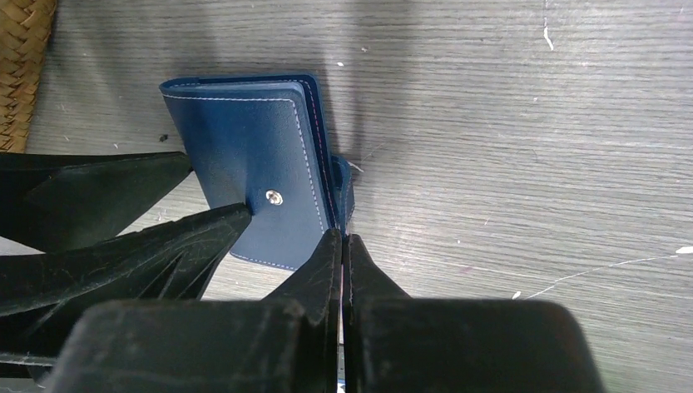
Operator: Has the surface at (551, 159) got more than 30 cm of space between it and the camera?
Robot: no
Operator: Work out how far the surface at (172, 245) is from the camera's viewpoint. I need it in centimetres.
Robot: 14.4 cm
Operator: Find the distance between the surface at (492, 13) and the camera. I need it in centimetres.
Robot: 12.6 cm
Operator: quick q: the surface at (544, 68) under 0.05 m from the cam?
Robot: no
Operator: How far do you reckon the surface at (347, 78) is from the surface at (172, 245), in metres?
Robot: 0.099 m
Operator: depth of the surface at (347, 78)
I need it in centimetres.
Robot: 15.4 cm
